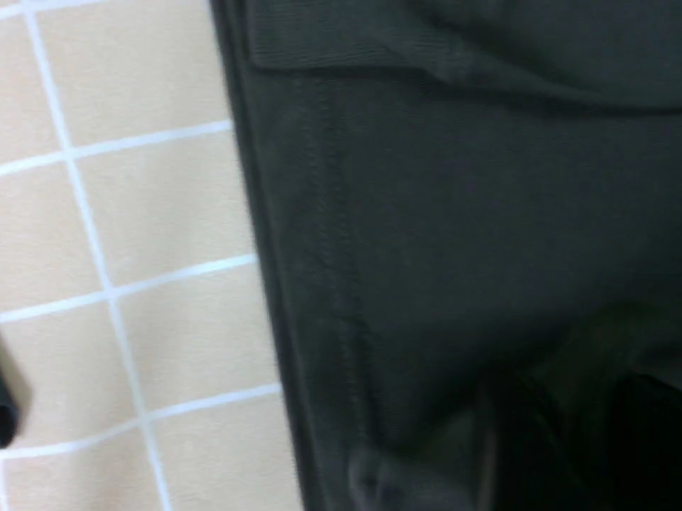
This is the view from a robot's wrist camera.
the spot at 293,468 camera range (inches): 7.3
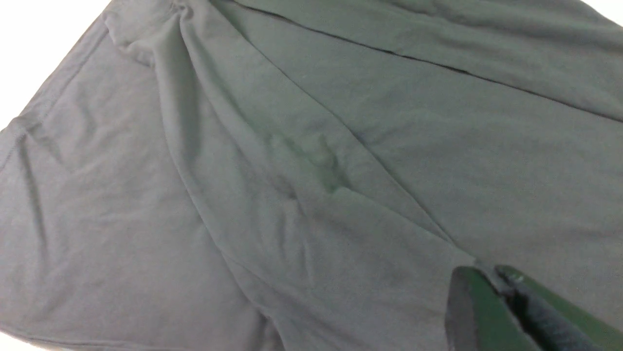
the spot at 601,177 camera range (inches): 13.9
